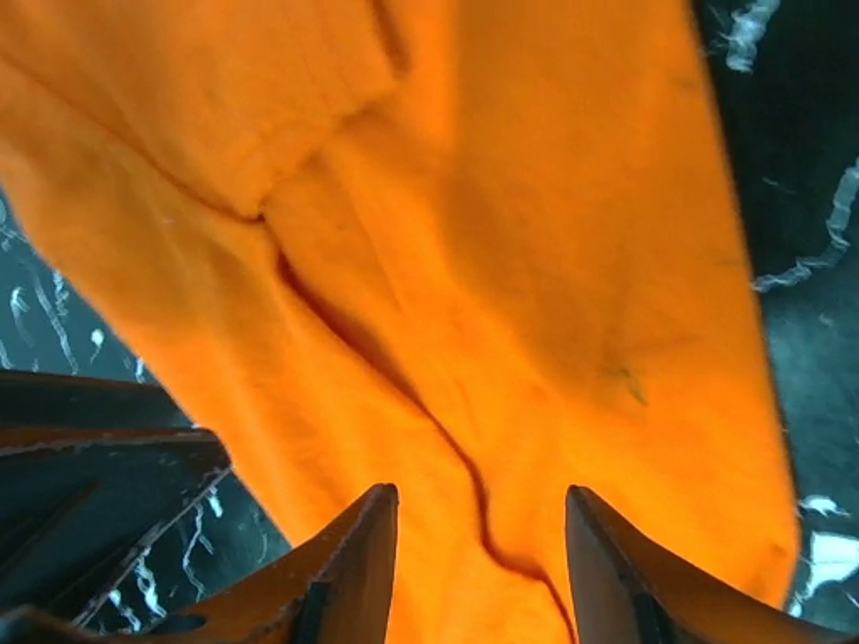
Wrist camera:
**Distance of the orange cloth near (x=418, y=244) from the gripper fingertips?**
About 68 millimetres.

